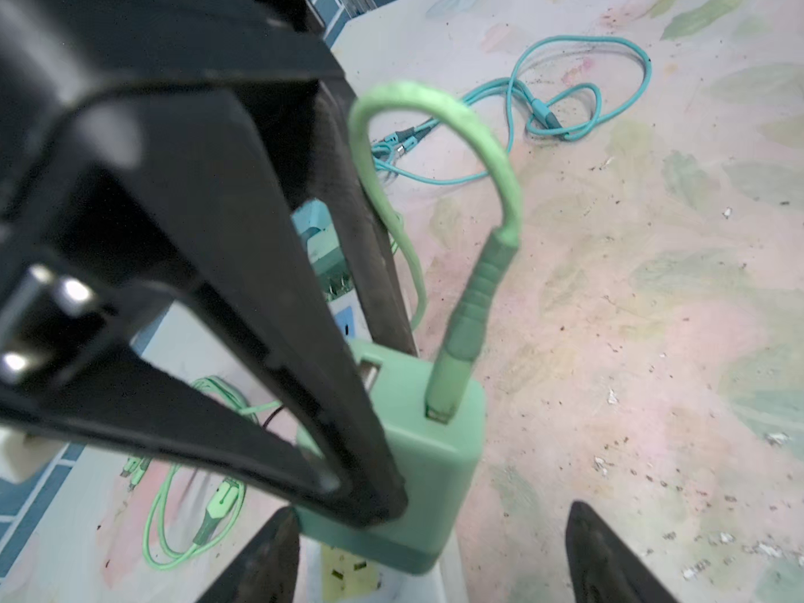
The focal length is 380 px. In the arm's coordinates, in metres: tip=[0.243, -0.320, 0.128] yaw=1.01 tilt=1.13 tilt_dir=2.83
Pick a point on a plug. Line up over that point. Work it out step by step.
Plug: pixel (429, 457)
Where the gripper would land: (425, 521)
Error right in the picture: about 0.012 m
Error up in the picture: about 0.007 m
Picture right, in the arm's axes = (cos(yaw), sin(yaw)) = (cos(1.01), sin(1.01)) = (0.532, 0.847)
Picture up, in the arm's axes = (-sin(yaw), cos(yaw)) = (-0.847, 0.532)
Move = error right * picture right + error up * picture up = 0.012 * (0.532, 0.847) + 0.007 * (-0.847, 0.532) = (0.000, 0.014) m
Goal = tip + move = (0.243, -0.320) + (0.000, 0.014) = (0.243, -0.306) m
Length of the move = sqrt(0.000^2 + 0.014^2) = 0.014 m
Lined up before moving (within 0.02 m)? 0.014 < 0.02, so yes
